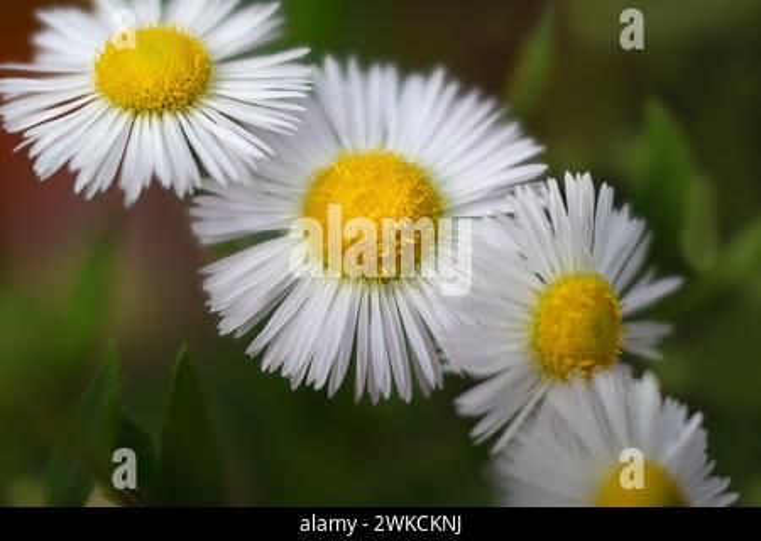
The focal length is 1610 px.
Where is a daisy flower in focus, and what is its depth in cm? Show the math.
Location: (369, 181)
Endpoints: (268, 367), (447, 80)
Apparent size = sqrt((447 - 268)**2 + (367 - 80)**2) = 338 px
Real size ~ 2.1 cm
Distance from the camera = focal length * real size / apparent size = 1610 * 2.1 / 338 = 10.0 cm
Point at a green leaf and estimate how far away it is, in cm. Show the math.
Location: (673, 193)
Endpoints: (648, 103), (695, 269)
Apparent size = sqrt((695 - 648)**2 + (269 - 103)**2) = 173 px
Real size ~ 1.2 cm
Distance from the camera = focal length * real size / apparent size = 1610 * 1.2 / 173 = 11.2 cm
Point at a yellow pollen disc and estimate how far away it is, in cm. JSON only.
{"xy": [374, 198], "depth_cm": 9.7}
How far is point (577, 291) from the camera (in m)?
0.094
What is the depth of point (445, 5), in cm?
14.4
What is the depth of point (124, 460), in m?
0.096
